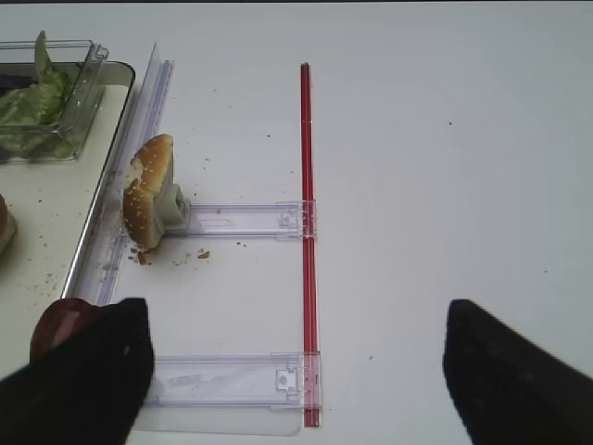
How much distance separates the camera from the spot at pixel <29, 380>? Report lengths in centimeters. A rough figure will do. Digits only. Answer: 8
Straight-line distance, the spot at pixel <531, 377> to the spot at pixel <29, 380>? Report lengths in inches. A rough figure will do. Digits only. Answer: 3
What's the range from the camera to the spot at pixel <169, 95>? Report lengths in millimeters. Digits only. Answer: 512
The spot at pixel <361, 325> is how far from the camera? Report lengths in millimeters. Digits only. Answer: 351
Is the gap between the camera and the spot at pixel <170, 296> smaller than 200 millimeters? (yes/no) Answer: no
